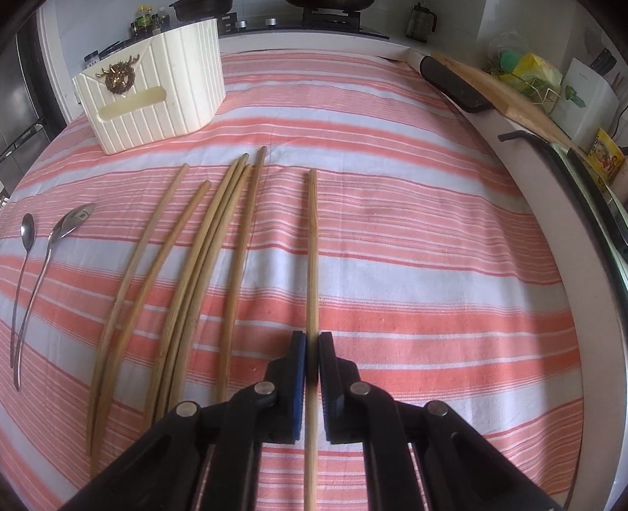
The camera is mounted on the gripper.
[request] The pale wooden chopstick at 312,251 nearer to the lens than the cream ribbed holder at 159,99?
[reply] yes
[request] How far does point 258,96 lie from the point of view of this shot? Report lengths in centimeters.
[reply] about 27.2 centimeters
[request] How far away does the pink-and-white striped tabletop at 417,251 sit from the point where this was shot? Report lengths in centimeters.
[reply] about 15.7 centimeters
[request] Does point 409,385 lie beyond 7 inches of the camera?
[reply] no
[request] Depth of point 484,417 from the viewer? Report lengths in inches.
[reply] about 3.8 inches
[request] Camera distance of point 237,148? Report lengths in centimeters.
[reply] about 20.8 centimeters
